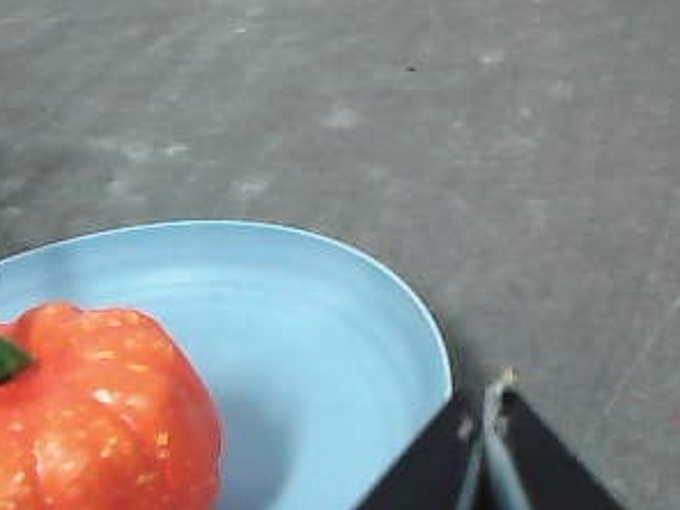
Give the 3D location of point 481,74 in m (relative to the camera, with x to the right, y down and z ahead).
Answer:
(0.067, -0.087, 0.492)

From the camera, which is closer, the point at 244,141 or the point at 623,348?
the point at 623,348

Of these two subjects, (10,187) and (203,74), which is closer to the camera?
(10,187)

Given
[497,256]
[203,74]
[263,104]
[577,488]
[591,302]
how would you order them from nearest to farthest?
[577,488]
[591,302]
[497,256]
[263,104]
[203,74]

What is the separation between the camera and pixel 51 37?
2.013 ft

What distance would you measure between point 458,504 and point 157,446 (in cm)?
16.6

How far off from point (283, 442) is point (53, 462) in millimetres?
80

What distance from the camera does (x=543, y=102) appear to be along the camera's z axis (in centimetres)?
45.9

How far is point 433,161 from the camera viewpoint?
43.1cm

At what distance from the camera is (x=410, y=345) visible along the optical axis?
1.013 ft

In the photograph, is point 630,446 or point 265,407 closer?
point 630,446

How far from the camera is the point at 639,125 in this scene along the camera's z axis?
16.79 inches

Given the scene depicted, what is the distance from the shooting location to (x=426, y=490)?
0.100 meters

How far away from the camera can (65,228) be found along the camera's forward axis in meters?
0.434

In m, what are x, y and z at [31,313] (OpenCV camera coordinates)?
(-0.079, 0.015, 0.286)

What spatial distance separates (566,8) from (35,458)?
39.5cm

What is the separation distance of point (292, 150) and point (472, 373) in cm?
17.3

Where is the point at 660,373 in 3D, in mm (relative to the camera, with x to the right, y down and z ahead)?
(96, 36, 304)

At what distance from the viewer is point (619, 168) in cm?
40.1

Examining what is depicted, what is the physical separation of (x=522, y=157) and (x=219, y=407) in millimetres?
170

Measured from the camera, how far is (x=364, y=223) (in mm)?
400

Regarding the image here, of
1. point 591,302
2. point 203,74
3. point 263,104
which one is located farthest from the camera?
point 203,74

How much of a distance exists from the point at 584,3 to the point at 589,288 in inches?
10.04
